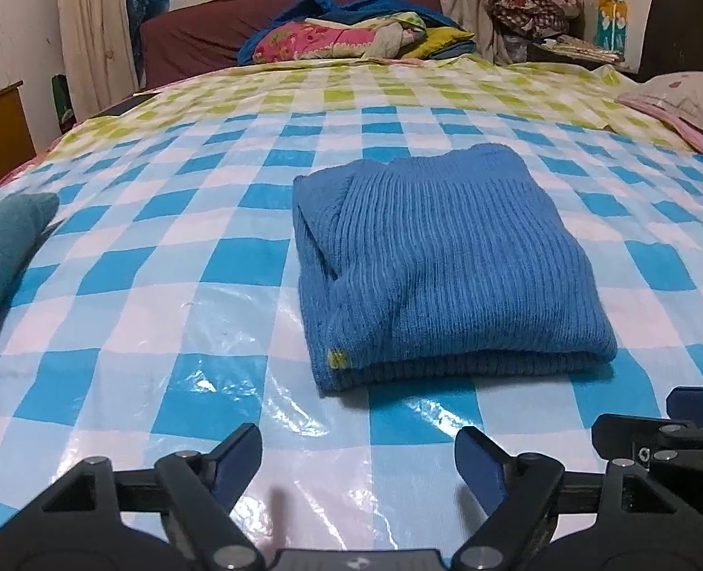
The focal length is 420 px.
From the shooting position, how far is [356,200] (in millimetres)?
265

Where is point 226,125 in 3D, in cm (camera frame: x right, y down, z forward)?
(-19.8, -26.0, 62.3)

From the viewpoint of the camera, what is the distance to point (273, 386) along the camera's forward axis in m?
0.216

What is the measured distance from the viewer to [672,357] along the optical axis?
0.218m

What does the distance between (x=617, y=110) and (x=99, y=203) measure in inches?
40.51

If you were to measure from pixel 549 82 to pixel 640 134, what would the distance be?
1.234ft

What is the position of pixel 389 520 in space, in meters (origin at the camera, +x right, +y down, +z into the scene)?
(0.016, 0.098, 0.158)

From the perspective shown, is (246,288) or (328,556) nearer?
(328,556)

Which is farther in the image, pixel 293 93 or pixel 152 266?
pixel 293 93

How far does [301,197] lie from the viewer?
0.291 metres

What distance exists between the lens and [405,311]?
0.648ft

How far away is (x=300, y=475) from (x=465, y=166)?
0.830 ft

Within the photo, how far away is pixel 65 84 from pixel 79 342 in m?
2.404

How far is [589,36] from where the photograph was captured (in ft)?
5.320

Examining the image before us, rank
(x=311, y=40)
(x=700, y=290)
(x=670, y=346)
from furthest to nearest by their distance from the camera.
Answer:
1. (x=311, y=40)
2. (x=700, y=290)
3. (x=670, y=346)

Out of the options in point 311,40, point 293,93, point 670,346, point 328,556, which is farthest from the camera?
point 311,40

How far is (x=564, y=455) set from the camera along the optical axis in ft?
0.573

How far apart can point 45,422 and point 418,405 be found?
217 mm

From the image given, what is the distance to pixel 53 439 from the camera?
183 mm

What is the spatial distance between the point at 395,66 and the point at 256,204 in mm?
904

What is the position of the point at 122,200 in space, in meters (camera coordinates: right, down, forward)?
(-0.256, -0.102, 0.419)

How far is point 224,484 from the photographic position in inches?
4.20

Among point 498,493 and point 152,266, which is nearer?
point 498,493
